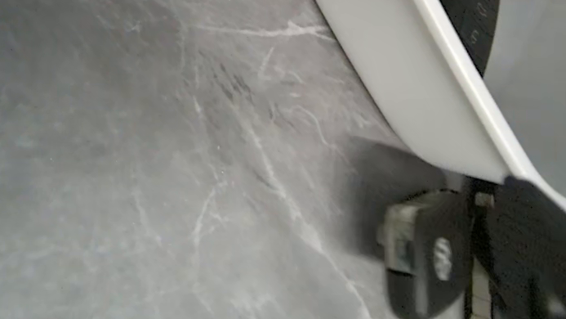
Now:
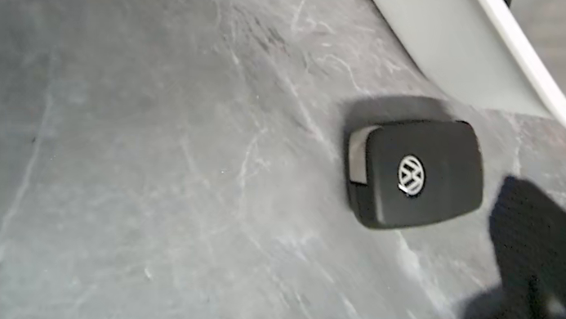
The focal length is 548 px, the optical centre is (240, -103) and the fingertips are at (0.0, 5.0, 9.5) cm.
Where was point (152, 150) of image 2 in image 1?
[101, 201]
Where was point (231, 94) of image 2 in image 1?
[190, 144]
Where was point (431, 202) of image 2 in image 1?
[396, 268]
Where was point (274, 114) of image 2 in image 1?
[234, 167]
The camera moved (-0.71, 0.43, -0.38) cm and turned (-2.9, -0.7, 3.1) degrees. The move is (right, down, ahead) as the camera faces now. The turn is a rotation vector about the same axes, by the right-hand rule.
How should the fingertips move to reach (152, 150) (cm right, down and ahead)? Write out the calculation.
Match in image 1: (101, 201)
Lens distortion: small
Without the rotation = (101, 201) rotated by (2.9, 0.7, -3.1) degrees = (127, 172)
Disparity in x = 127 − 152 = -25 px
Pixels from centre = 127 − 240 = -113 px
Depth = (focal length × move right − pixels from centre × move ahead) ÷ disparity = (548 × (-0.71) − (-113) × (-0.38)) ÷ (-25) = (-389.08 − 42.94) ÷ (-25) = -432.02 ÷ (-25) = 17.3 cm
Right of the camera ≈ -2.8 cm
Down from the camera ≈ 7.5 cm
Offset = (right, down, depth) − fingertips = (-2.8, 7.5, 17.3) − (0.0, 5.0, 9.5) = (-2.8, 2.5, 7.8) cm
Between the fingers? no
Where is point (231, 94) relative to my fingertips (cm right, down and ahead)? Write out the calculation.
Match in image 1: (190, 144)
Lens distortion: small
Without the rotation = (190, 144) rotated by (2.9, 0.7, -3.1) degrees = (210, 113)
Disparity in x = 210 − 231 = -21 px
Pixels from centre = 210 − 240 = -30 px
Depth = (focal length × move right − pixels from centre × move ahead) ÷ disparity = (548 × (-0.71) − (-30) × (-0.38)) ÷ (-21) = (-389.08 − 11.4) ÷ (-21) = -400.48 ÷ (-21) = 19.1 cm
Right of the camera ≈ -0.3 cm
Down from the camera ≈ 6.4 cm
Offset = (right, down, depth) − fingertips = (-0.3, 6.4, 19.1) − (0.0, 5.0, 9.5) = (-0.3, 1.4, 9.6) cm
Between the fingers? no
